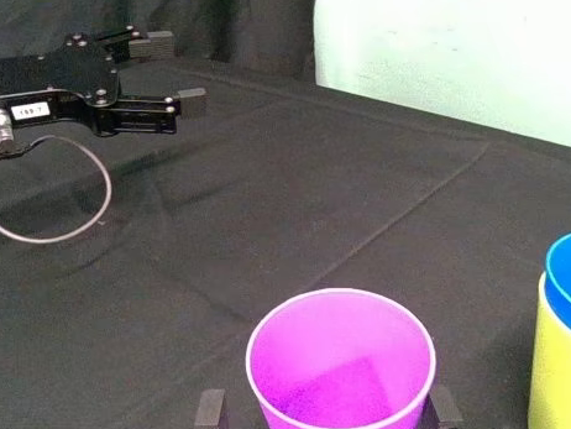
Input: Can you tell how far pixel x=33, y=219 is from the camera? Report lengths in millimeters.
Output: 421 mm, roughly.
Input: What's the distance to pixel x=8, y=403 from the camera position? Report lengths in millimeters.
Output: The depth is 257 mm.
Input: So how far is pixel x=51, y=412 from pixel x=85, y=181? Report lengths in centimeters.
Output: Roughly 27.2 cm.
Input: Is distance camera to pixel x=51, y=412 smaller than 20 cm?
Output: no
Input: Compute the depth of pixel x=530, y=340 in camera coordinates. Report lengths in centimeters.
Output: It's about 26.2 cm away.
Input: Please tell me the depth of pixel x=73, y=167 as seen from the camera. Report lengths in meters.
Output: Pixel x=73, y=167 sits about 0.502 m away.
